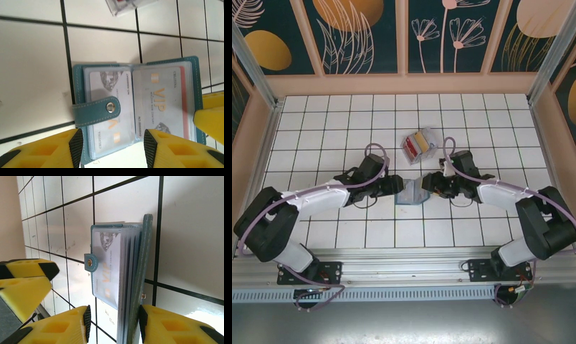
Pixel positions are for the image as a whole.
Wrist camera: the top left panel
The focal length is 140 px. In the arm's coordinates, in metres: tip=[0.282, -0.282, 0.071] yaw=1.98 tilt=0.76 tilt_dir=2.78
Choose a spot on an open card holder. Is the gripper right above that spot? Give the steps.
Open card holder: at (140, 105)
Spot straight below the gripper: (87, 123)
Gap right in the picture ≈ 0.071 m
Gap up in the picture ≈ 0.013 m
Picture right, in the arm's axes = (cos(yaw), sin(yaw)) = (cos(1.98), sin(1.98)) = (-0.398, 0.917)
Picture up, in the arm's axes = (-sin(yaw), cos(yaw)) = (-0.917, -0.398)
Move = gap right · picture right + gap up · picture up = 0.071 · (-0.398, 0.917) + 0.013 · (-0.917, -0.398) = (-0.040, 0.060) m
Target = tip + move = (0.282, -0.282) + (-0.040, 0.060) = (0.242, -0.222) m
Distance to move = √((-0.040)² + 0.060²) = 0.072 m
Lined up (within 0.02 m)? 0.072 ≥ 0.02, so no
